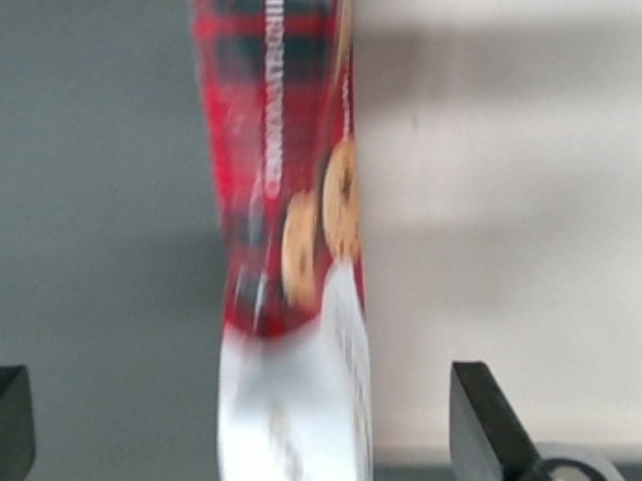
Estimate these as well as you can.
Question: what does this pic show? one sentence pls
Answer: A blurry wrist-camera view of a red plaid and white package printed with cookies, between a grey surface and a pale one, with gripper fingers at the lower edges.

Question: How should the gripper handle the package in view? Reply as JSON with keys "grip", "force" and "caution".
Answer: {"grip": "close on the two long sides, near the middle", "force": "light", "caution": "don't squeeze hard, the packaging could crush and break what's inside"}

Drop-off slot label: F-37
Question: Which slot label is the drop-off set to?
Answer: F-37

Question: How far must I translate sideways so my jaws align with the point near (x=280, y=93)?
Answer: 0.4 inches right.

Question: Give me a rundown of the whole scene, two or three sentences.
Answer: A long red tartan package with cookie pictures and a white lower part runs down the middle of the view. There's a plain dark grey surface on the left and a pale off-white area with soft shadows on the right. Dark gripper fingers show at the bottom left and bottom right, and the image is a bit blurry.

